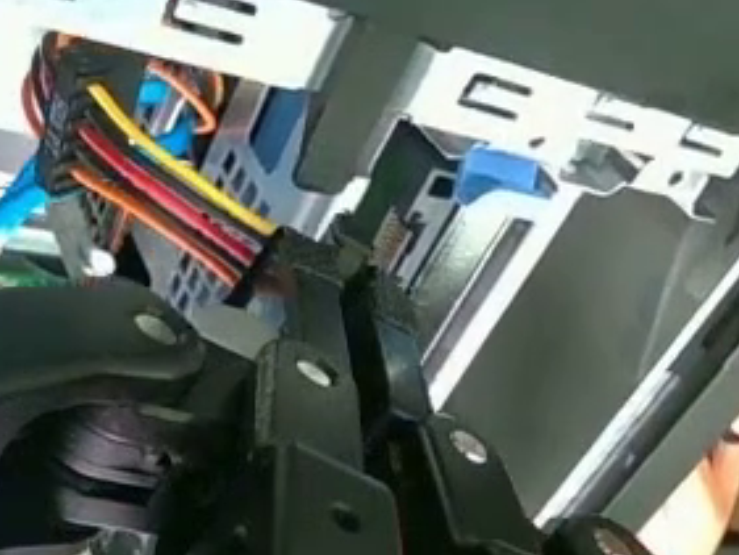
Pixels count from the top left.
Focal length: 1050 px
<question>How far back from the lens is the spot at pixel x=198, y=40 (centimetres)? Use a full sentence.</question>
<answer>The distance from the camera to the spot at pixel x=198, y=40 is 13.0cm.</answer>
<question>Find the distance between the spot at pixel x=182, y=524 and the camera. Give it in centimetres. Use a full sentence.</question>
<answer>The spot at pixel x=182, y=524 is at a depth of 11.4cm.</answer>
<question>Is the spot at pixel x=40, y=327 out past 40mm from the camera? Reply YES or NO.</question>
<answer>YES</answer>
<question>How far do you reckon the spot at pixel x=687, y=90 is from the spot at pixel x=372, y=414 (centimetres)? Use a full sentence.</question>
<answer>The 3D distance between the spot at pixel x=687, y=90 and the spot at pixel x=372, y=414 comes to 7.3cm.</answer>
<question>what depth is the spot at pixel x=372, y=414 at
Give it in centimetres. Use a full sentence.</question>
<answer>The camera is separated from the spot at pixel x=372, y=414 by 13.5cm.</answer>
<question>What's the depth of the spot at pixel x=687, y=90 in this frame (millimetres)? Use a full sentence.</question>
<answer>The spot at pixel x=687, y=90 is at a depth of 166mm.</answer>
